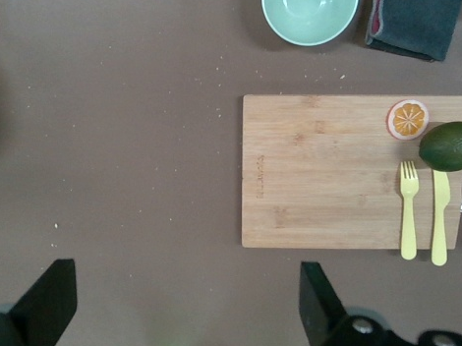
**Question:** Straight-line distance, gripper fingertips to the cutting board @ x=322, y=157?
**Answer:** Around 42.5 cm.

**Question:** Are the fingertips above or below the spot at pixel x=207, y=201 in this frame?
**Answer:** Below.

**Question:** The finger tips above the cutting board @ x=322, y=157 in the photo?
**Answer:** No.

